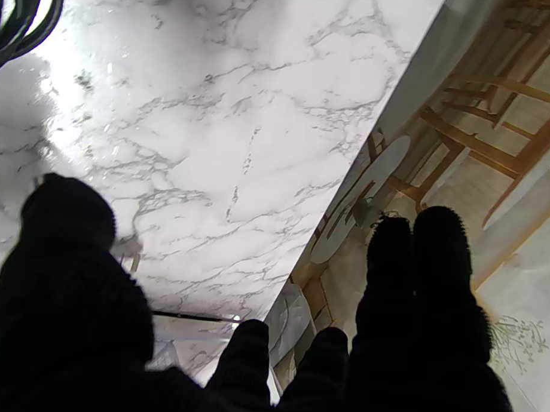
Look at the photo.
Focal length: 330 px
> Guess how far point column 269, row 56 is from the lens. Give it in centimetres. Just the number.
27.7
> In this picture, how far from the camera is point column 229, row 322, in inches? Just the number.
20.9
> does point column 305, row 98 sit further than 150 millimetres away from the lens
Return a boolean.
true
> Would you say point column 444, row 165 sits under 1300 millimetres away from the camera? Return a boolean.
true
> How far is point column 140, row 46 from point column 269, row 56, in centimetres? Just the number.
9.8
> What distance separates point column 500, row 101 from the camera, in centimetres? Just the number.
48.6
